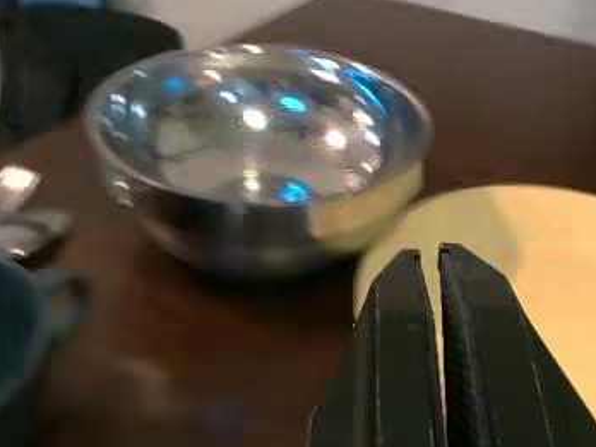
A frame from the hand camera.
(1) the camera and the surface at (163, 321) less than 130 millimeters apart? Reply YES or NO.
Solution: NO
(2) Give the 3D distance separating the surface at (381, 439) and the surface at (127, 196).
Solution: 26.7 centimeters
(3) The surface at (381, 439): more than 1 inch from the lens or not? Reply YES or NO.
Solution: YES
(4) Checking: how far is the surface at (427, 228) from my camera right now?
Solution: 35.9 centimeters
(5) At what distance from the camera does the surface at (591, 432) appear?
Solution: 7.0 centimeters
